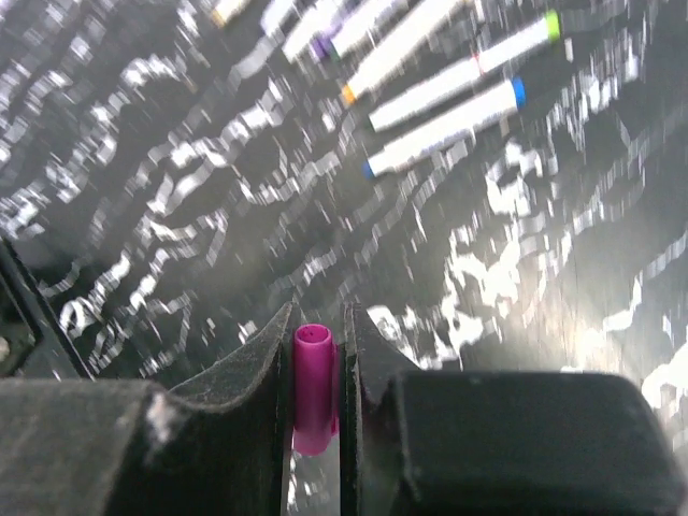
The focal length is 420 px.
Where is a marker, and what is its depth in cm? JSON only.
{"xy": [459, 75], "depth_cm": 27.7}
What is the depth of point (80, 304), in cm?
36.4
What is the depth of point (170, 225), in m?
0.344
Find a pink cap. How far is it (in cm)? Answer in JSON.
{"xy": [316, 357], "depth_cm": 12.0}
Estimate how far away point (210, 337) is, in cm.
31.4
